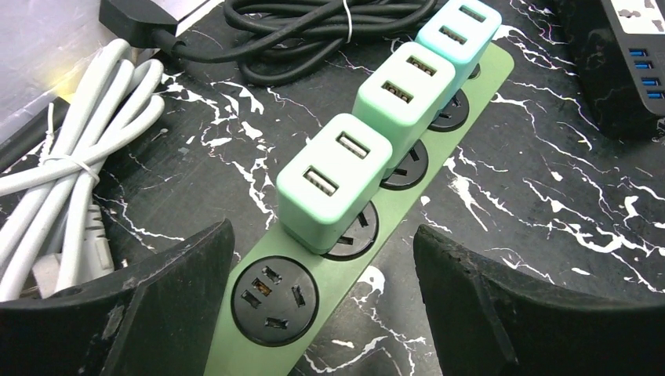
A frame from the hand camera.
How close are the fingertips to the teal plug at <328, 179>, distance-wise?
4 centimetres

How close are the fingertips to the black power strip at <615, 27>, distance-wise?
24 centimetres

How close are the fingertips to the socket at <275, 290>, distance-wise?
3 centimetres

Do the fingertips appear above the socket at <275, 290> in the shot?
yes

